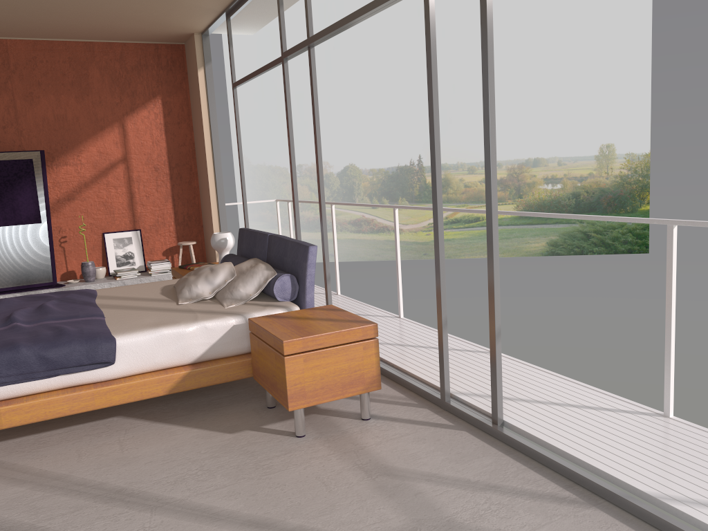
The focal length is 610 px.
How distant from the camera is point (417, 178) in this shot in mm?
23914

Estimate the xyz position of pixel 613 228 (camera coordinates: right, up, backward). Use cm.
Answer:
(956, 136, -2258)

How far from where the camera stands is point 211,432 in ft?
11.4

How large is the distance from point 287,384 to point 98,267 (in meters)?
5.29

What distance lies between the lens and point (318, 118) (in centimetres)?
483

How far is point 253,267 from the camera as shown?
436 cm

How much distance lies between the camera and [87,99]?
750 centimetres

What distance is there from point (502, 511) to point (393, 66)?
22615 mm

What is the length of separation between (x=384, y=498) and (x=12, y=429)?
242cm

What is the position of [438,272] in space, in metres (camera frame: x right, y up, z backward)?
(0.48, -0.04, -3.45)

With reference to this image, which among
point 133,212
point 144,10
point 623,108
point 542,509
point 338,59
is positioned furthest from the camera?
point 338,59

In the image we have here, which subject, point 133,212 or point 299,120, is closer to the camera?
point 133,212

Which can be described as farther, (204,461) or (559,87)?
(559,87)

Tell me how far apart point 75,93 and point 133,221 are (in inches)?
66.0

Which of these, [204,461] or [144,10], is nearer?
[204,461]

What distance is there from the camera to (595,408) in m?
3.28

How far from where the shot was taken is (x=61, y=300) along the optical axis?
4508mm

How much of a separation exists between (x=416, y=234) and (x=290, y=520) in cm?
2204

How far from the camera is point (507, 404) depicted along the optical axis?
3414mm

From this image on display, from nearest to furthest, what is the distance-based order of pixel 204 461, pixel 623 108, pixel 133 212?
pixel 204 461, pixel 133 212, pixel 623 108

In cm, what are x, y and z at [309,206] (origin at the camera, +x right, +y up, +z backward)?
(-183, 242, -2510)

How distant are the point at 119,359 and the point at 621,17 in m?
22.7

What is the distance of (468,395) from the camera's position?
3.58m
